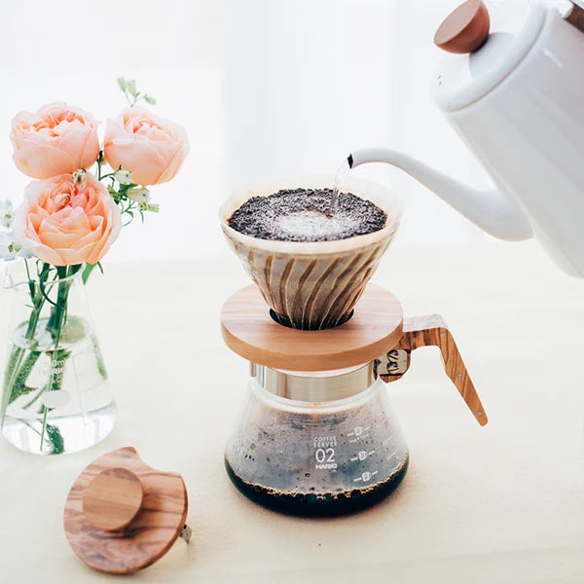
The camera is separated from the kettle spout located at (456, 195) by 90.7cm.
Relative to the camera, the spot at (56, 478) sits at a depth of 94.2cm.
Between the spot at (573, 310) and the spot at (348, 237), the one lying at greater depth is the spot at (573, 310).
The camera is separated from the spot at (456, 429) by 99.0cm.
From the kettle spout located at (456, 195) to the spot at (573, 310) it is 28.5cm.
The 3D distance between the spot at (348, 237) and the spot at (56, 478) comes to 26.3cm.
